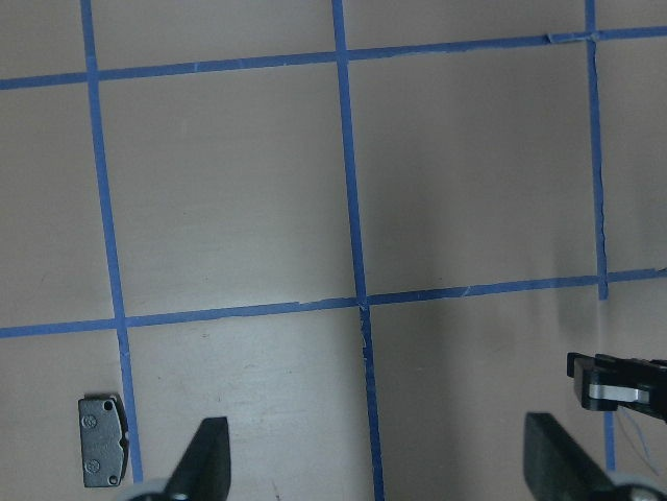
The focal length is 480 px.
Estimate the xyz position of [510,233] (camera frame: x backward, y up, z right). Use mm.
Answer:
(-481, 19, 173)

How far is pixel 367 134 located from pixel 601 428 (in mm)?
382

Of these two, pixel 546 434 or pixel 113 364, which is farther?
pixel 113 364

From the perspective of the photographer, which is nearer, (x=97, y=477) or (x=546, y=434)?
(x=546, y=434)

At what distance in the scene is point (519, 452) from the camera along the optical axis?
493 millimetres

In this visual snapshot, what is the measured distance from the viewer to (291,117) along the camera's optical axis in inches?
18.50

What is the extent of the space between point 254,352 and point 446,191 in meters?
0.248

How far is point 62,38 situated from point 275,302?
32.5 cm

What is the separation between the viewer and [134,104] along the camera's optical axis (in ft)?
1.528

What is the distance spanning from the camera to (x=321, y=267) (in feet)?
1.570

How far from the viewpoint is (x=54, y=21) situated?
0.459m

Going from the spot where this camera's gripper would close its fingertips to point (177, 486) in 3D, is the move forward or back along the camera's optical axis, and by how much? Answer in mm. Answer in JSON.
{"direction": "back", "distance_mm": 50}

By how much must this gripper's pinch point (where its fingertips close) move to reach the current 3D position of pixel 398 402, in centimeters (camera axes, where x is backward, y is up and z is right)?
(-32.7, -9.4, 5.0)

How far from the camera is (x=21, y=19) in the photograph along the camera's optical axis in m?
0.458

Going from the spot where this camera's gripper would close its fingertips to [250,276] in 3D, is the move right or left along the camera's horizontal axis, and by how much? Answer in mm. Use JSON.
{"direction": "left", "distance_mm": 97}

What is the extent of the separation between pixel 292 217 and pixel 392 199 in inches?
3.94

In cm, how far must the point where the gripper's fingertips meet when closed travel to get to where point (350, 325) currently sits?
32.3

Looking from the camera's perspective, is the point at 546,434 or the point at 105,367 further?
the point at 105,367

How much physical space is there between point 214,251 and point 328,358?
15.6 cm

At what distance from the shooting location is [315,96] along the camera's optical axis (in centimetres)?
46.9

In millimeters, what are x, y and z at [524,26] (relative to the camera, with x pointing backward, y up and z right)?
(-470, 220, 183)

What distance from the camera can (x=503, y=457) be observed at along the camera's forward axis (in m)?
0.493

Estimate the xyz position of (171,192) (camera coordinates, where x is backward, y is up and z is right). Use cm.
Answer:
(-47.2, 5.8, -16.1)

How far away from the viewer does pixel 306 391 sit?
0.485m

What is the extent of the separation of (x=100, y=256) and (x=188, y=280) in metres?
0.088
